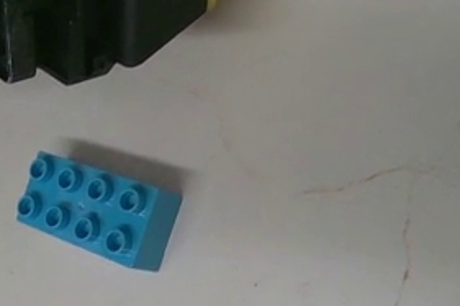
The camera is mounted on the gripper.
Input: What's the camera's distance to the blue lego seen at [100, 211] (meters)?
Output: Its depth is about 0.25 m.
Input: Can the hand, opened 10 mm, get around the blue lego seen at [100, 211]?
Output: No
